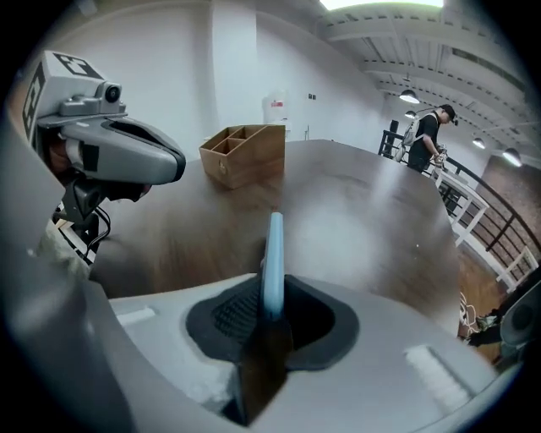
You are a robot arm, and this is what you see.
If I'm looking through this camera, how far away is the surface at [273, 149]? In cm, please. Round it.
about 28 centimeters
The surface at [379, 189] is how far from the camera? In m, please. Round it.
about 0.26 meters
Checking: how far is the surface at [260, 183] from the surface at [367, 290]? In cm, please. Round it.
about 26 centimeters
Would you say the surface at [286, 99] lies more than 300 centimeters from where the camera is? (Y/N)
N
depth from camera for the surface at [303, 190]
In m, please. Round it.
about 0.25 meters
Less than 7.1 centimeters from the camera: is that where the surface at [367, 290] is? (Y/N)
N
